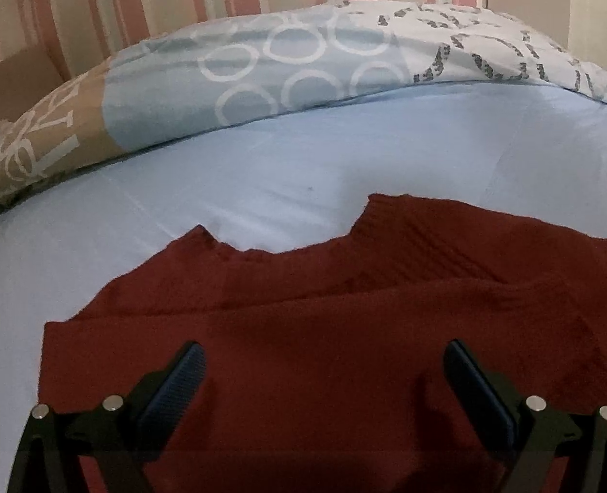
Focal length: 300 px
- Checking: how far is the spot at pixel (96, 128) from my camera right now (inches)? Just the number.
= 15.5
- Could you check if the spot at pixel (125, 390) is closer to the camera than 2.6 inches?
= No
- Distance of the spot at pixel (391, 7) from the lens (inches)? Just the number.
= 19.6
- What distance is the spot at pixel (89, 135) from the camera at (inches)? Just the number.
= 15.6
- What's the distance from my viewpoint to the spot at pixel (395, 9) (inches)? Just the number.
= 19.0
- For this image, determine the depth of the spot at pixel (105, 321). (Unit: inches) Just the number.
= 7.6
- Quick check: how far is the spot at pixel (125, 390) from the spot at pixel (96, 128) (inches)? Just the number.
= 17.8
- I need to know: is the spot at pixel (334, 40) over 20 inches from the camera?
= No
